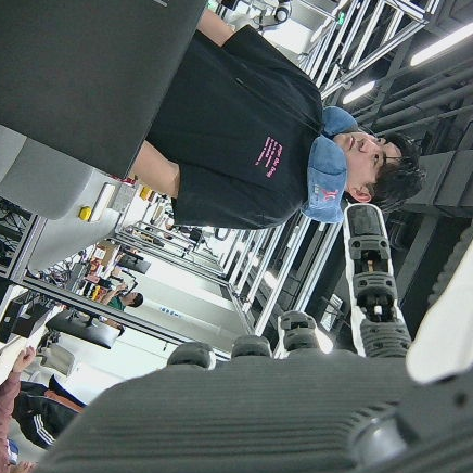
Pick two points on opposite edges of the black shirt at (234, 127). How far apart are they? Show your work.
Physical size: about 50.2 cm
Opposite edges: (227, 227), (241, 29)
Size in pixels = sqrt((241 - 227)^2 + (227 - 29)^2) = 198 px
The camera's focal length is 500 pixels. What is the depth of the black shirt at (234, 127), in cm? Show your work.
Depth = focal length * physical size / size in pixels = 500 * 50.2 / 198 = 126.8 cm
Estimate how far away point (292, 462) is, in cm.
7.1
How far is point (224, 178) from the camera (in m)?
1.229
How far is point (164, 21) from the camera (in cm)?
61.4
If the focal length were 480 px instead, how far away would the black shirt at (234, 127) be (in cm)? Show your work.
Depth = focal length * physical size / size in pixels = 480 * 50.2 / 198 = 121.7 cm
